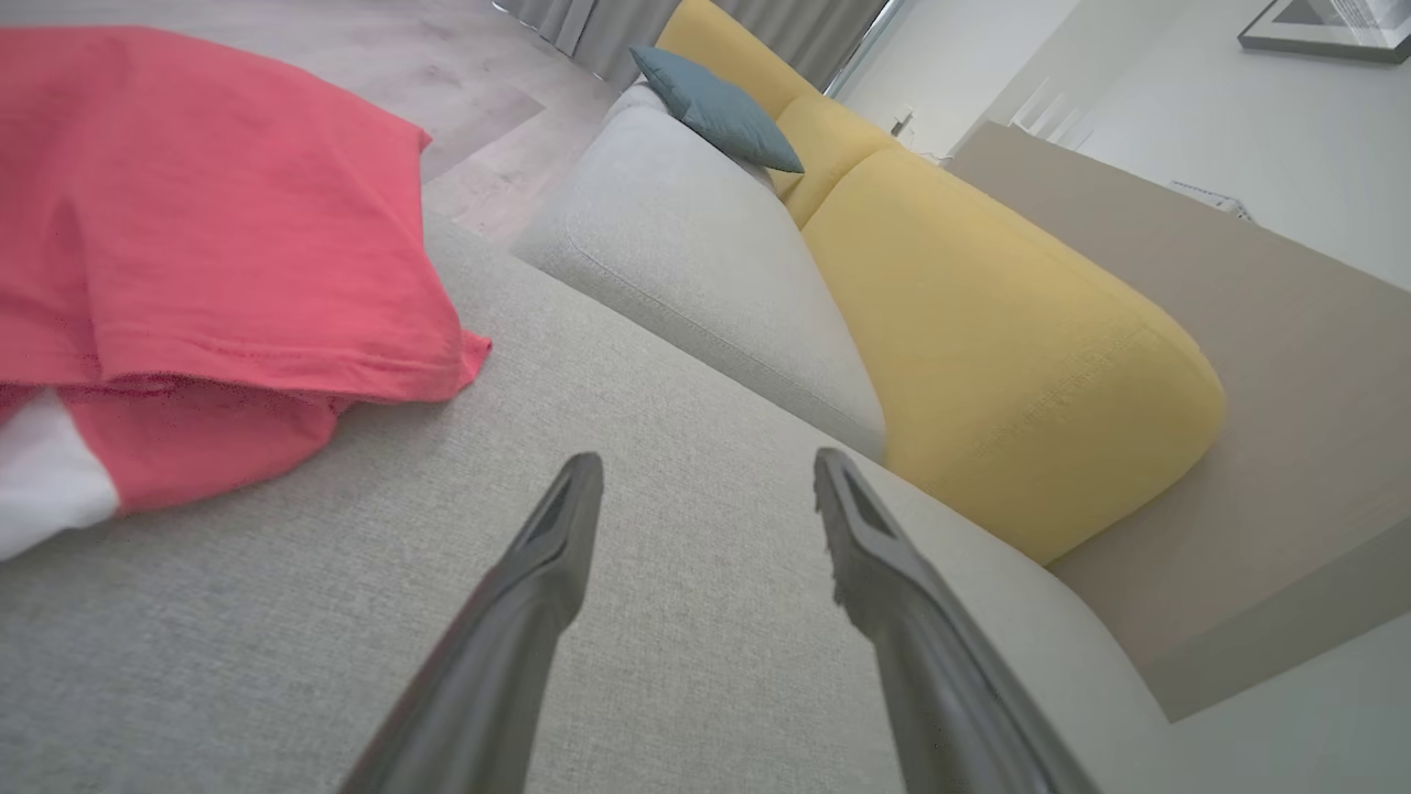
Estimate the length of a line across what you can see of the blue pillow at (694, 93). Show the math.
Real span ≈ 65.2 cm
Opposite edges: (632, 48), (803, 172)
Span in pixels = √((803 − 632)² + (172 − 48)²) = 211 px
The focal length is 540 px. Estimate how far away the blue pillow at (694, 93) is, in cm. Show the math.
Depth = focal length × real span / span in pixels = 540 × 65.2 / 211 = 166.9 cm
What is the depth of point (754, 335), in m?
0.69
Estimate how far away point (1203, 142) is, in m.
1.25
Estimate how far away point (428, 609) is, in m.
0.20
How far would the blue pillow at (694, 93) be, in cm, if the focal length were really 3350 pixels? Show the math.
Depth = focal length × real span / span in pixels = 3350 × 65.2 / 211 = 1035.2 cm
